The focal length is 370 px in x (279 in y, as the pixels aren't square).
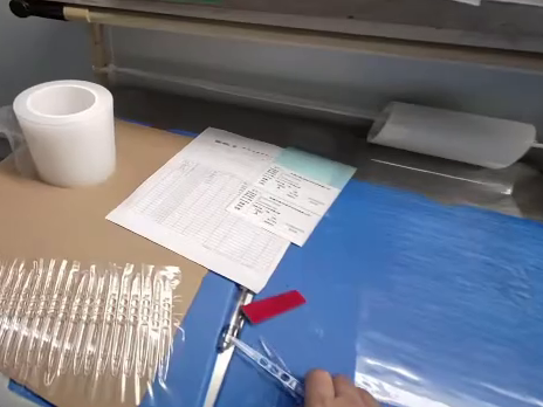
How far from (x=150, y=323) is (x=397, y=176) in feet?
1.555

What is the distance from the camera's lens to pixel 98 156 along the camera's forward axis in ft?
1.467

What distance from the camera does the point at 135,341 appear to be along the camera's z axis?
1.225 feet

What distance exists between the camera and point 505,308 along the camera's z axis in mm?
550

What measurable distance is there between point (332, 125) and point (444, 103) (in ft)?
0.492

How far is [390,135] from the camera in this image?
0.649 metres

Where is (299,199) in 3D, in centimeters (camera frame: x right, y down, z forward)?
(3.2, -0.9, 57.2)

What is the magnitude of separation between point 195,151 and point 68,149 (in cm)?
21.6

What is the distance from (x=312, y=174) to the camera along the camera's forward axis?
2.026 ft

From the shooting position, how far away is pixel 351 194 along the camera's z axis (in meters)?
0.616

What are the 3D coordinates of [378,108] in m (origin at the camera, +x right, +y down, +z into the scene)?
(0.164, -0.212, 0.706)

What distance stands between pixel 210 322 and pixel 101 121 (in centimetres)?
31.6

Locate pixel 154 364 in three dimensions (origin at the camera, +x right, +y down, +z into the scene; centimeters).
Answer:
(-10.9, 20.2, 36.9)

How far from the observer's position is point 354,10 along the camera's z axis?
34.8 centimetres

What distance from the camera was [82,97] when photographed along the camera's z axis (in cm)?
37.9

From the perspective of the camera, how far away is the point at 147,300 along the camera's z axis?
0.402 metres
